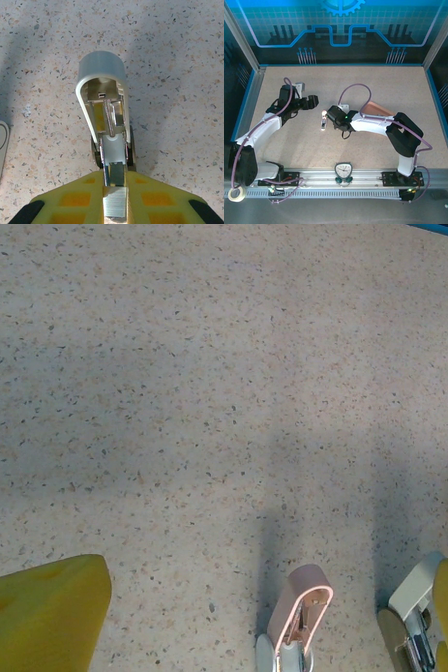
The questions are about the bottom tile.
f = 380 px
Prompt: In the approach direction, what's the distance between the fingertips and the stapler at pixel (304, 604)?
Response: 7.3 cm

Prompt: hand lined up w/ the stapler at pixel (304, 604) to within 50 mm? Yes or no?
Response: no

